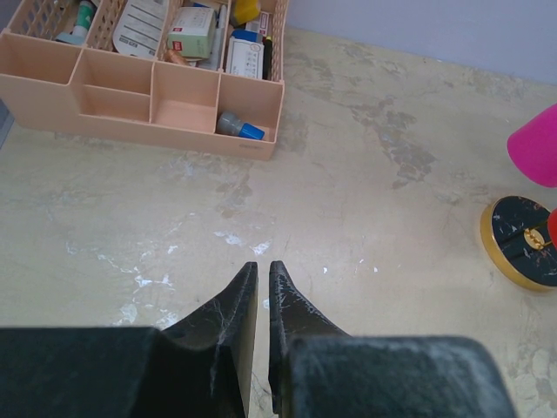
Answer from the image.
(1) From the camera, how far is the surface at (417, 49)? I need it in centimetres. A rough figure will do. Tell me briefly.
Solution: Around 69 cm.
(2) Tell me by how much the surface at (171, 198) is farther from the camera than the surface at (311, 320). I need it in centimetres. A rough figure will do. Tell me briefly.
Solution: The gap is 35 cm.
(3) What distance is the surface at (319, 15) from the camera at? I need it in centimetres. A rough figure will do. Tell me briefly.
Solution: 63 cm.
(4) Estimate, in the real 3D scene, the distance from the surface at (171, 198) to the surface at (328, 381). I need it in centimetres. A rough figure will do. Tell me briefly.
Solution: Roughly 43 cm in a straight line.
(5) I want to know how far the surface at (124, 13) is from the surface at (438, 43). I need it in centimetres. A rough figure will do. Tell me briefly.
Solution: approx 59 cm
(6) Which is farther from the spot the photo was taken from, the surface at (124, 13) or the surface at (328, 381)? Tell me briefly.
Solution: Probably the surface at (124, 13).
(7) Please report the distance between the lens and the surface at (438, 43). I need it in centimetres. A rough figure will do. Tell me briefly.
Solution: 68 cm from the camera.
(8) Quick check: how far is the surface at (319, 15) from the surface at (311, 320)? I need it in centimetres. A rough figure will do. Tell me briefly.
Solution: Around 68 cm.
